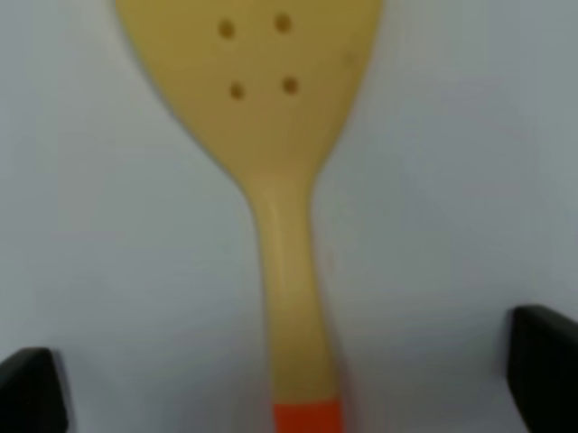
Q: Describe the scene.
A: A yellowish-tan spatula with small holes in its head lies on a plain, pale surface, with an orange-red section at the bottom of its handle. The dark tips of the gripper show at the lower left and lower right. The picture is rather blurry, and the spatula's head and handle are cut off by the edges of the view.
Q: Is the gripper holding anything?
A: No, the gripper's fingers are open and don't appear to be holding anything.
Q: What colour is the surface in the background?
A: Pale grey
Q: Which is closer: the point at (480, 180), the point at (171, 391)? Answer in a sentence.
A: Depth-wise, of the point at (480, 180) and the point at (171, 391), the nearer is the point at (480, 180).
